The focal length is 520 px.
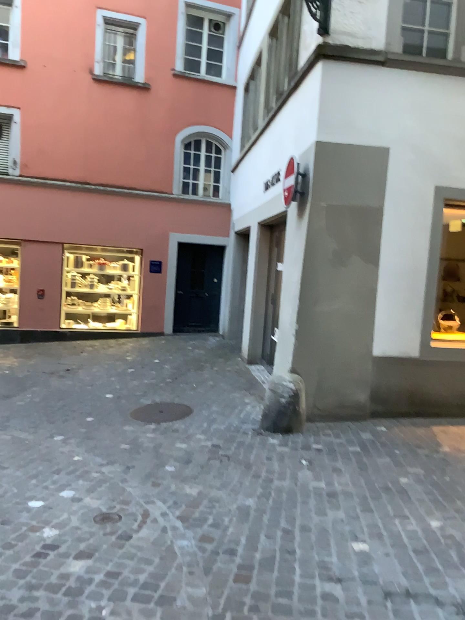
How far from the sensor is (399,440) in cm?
475

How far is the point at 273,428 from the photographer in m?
4.91

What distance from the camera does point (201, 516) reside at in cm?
317

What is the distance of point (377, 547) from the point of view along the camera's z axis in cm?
284

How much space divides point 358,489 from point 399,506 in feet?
1.08

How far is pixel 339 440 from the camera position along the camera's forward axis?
472 cm

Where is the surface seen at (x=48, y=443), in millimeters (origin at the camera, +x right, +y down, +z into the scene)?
(-1582, 1209, 4469)

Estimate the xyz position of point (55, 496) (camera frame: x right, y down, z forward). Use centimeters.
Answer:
(-114, 126, 337)

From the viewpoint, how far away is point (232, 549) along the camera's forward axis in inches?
110

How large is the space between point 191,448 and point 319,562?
193 centimetres

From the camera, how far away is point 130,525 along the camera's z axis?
300 cm

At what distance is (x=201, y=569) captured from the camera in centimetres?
259

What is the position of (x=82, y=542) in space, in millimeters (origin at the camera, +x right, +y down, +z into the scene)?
(-798, 1279, 2766)

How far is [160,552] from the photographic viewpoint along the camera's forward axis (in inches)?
107
